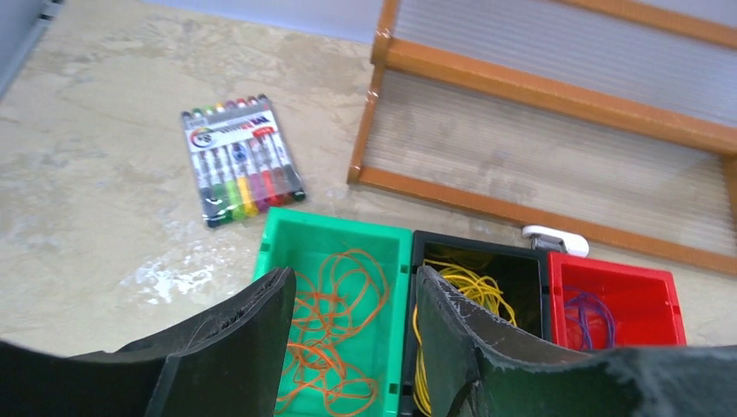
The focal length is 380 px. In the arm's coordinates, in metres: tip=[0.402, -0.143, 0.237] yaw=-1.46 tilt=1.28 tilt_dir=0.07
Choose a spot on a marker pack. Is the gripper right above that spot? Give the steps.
Marker pack: at (247, 177)
Where the gripper would land: (331, 339)
Offset right in the picture ≈ -0.095 m
Offset up in the picture ≈ 0.156 m
Picture right, in the arm's axes = (cos(yaw), sin(yaw)) = (cos(-1.46), sin(-1.46)) = (0.111, -0.994)
Picture up, in the arm's axes = (-sin(yaw), cos(yaw)) = (0.994, 0.111)
Move = offset right × picture right + offset up × picture up = -0.095 × (0.111, -0.994) + 0.156 × (0.994, 0.111) = (0.145, 0.112) m
New position = tip + move = (0.402, -0.143) + (0.145, 0.112) = (0.547, -0.031) m
Distance to move = √(0.145² + 0.112²) = 0.183 m
Lined up (within 0.02 m)? 0.183 ≥ 0.02, so no
